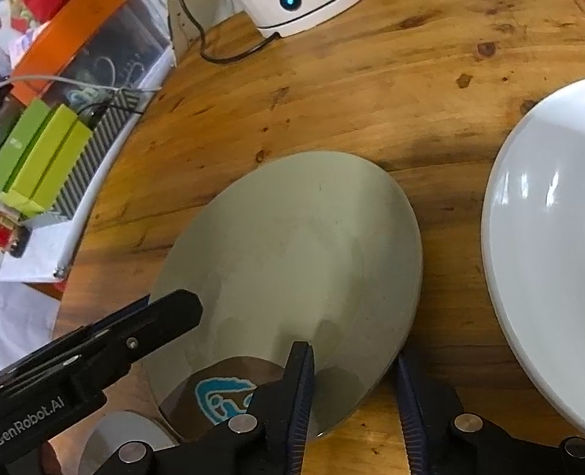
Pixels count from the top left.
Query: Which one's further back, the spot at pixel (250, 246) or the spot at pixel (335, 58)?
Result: spot at pixel (335, 58)
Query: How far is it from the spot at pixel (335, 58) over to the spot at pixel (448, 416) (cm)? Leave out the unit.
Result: 27
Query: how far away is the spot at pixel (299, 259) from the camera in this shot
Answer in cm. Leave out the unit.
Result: 17
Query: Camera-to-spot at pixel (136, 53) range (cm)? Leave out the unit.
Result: 59
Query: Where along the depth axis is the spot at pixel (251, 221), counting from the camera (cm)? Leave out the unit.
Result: 19
